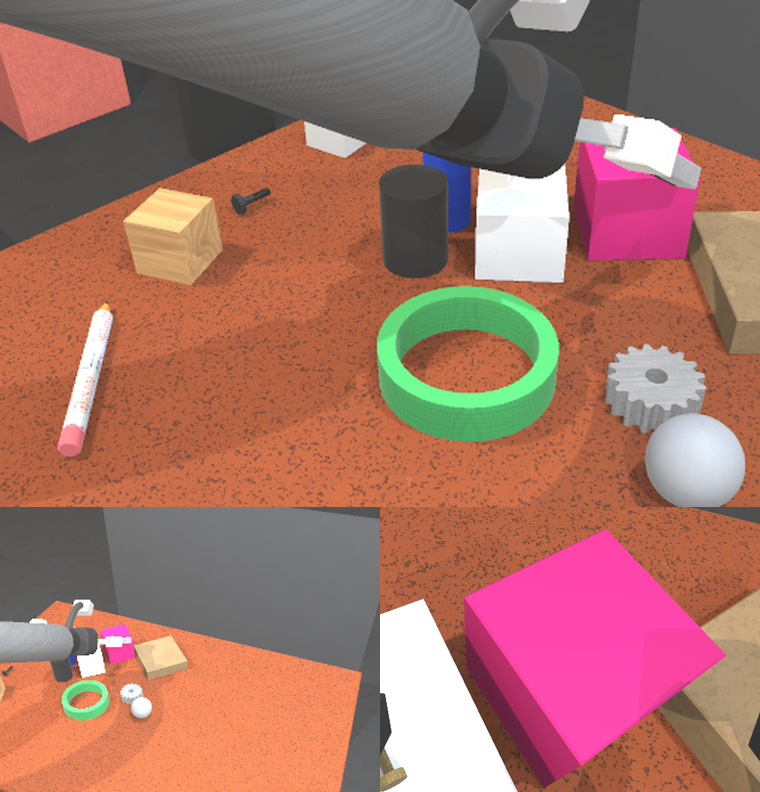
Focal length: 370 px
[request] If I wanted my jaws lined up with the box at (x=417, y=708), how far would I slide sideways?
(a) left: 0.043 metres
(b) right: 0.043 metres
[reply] (a) left: 0.043 metres
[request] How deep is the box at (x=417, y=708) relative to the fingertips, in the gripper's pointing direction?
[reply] 0.011 metres
